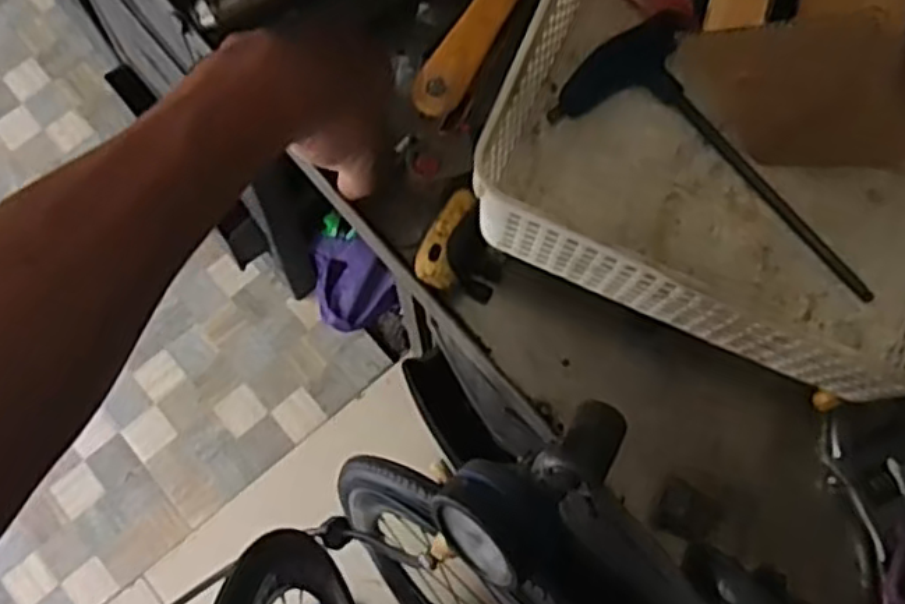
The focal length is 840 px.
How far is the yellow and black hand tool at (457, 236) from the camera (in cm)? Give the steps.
Opposite edges: (467, 184), (467, 297)
Actual size across the view ≈ 6.4 cm
Size in pixels = 297 - 184 = 113 px
Distance = focal length * actual size / size in pixels = 840 * 6.4 / 113 = 47.6 cm
